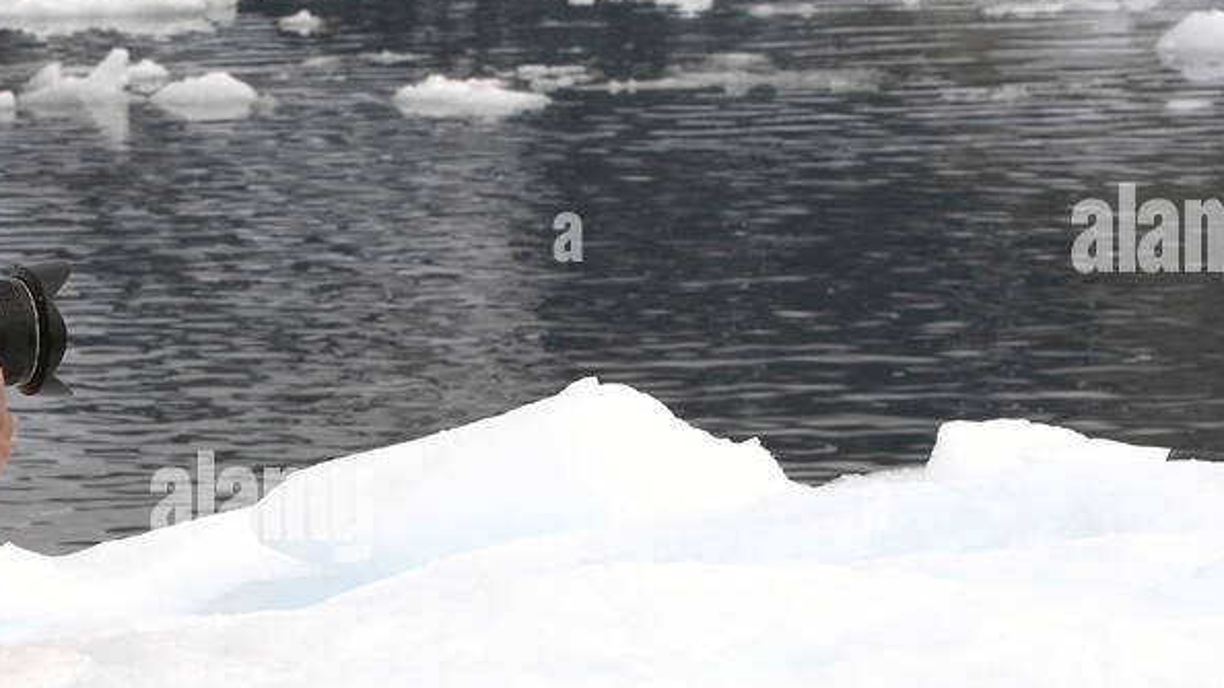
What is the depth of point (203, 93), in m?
9.15
